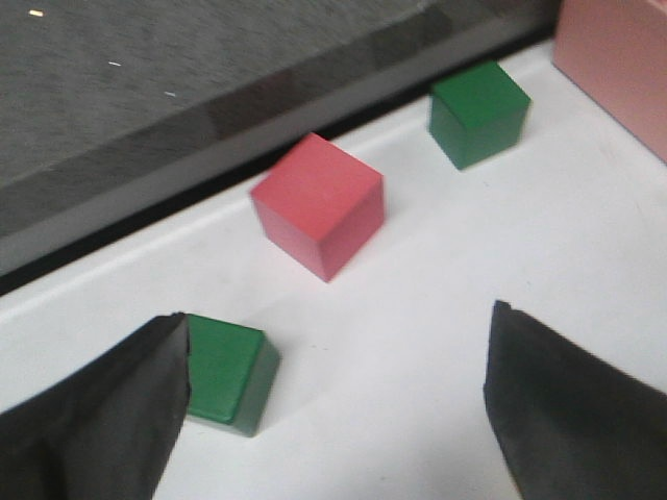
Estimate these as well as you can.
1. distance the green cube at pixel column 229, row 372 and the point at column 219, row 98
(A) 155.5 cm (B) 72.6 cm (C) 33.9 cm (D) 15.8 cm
D
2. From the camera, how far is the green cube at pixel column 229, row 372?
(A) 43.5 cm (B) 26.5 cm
B
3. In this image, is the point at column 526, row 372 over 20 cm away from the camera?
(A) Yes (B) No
B
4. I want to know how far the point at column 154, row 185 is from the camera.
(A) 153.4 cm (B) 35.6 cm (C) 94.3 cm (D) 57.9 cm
B
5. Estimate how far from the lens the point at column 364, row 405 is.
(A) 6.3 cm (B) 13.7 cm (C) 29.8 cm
C
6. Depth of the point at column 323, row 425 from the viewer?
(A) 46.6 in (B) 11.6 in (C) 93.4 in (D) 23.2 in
B
